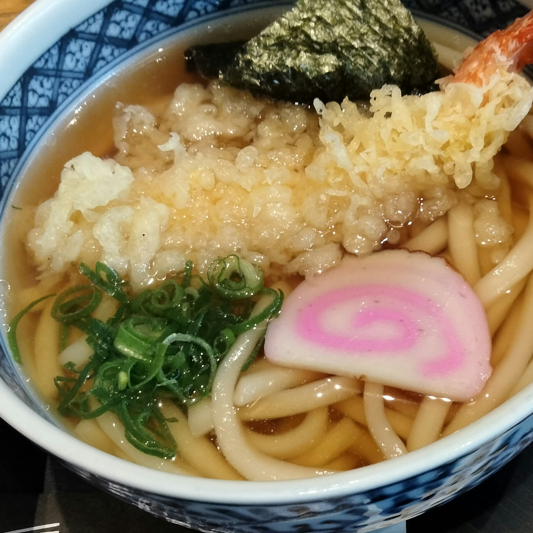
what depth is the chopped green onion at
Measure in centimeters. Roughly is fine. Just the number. 20
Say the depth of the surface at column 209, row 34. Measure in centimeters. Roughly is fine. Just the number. 27
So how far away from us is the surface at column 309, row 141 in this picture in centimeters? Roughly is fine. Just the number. 25
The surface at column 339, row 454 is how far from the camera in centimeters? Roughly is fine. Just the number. 20
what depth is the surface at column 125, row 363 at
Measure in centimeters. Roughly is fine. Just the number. 20
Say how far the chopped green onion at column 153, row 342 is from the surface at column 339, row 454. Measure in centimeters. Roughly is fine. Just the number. 6
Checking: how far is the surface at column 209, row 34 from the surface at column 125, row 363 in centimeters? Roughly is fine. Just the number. 12
